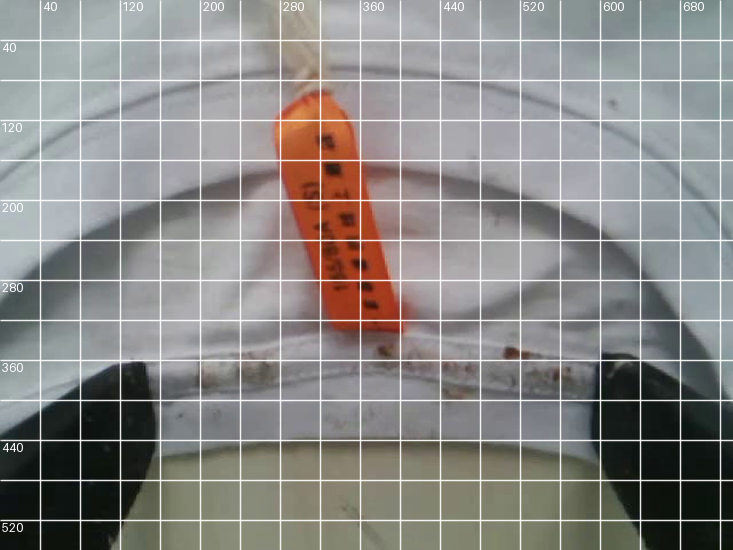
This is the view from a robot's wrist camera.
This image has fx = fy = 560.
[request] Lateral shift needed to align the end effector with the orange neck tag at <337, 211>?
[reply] 6 mm left
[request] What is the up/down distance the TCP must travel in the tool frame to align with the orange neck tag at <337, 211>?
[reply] 45 mm up
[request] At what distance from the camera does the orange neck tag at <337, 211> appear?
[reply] 94 mm
